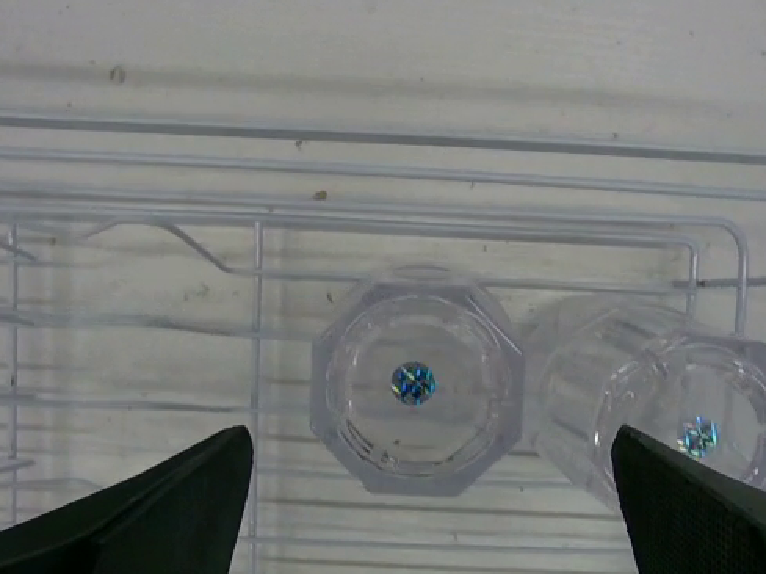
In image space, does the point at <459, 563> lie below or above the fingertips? below
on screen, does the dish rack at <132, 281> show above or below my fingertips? above
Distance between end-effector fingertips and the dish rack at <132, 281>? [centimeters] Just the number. 19.8
